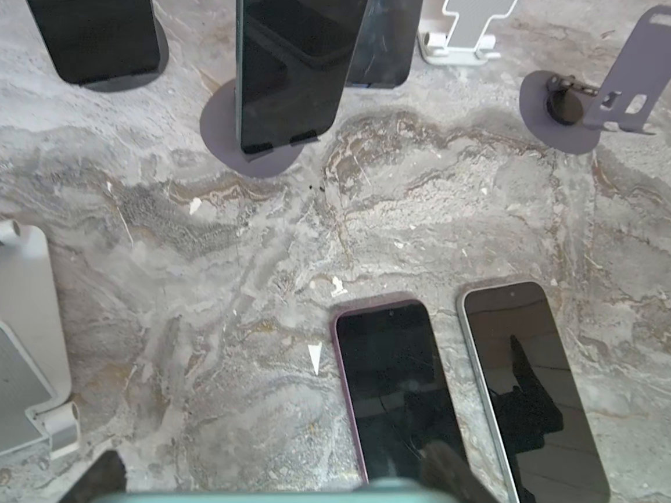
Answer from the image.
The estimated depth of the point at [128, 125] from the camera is 0.275 meters.
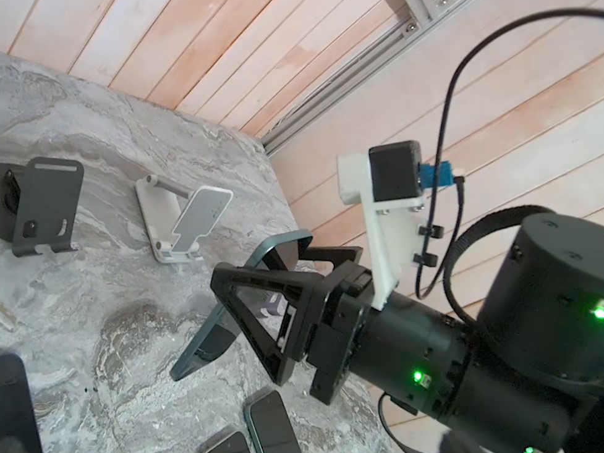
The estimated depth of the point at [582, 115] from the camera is 0.716 meters.
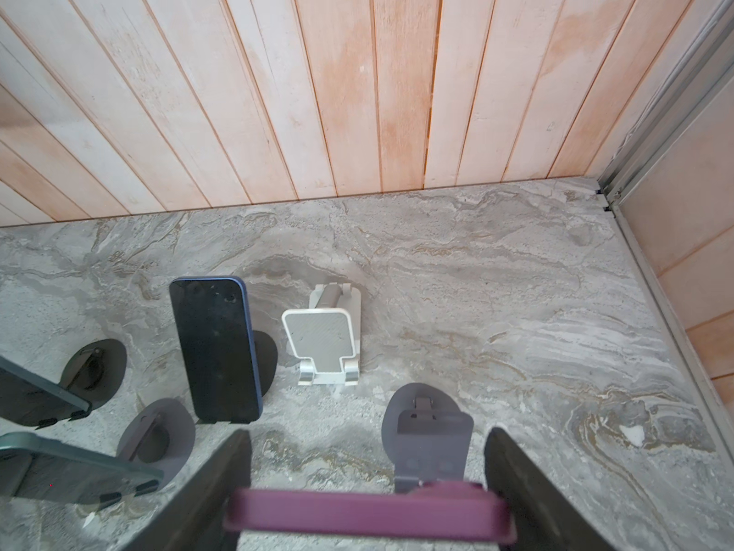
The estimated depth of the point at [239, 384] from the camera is 0.310 meters.
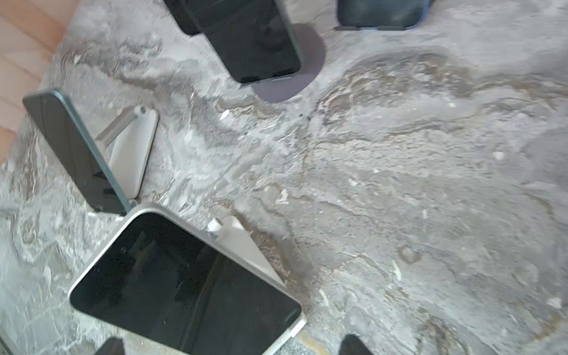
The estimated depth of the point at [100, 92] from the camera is 0.475 meters.
